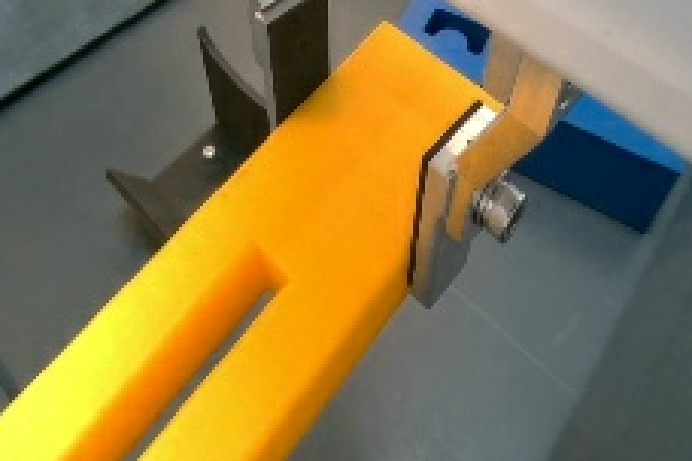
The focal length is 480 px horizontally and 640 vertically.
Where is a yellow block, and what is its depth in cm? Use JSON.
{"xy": [320, 219], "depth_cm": 13.5}
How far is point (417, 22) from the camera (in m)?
0.40
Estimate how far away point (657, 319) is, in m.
0.30
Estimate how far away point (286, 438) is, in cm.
12.0
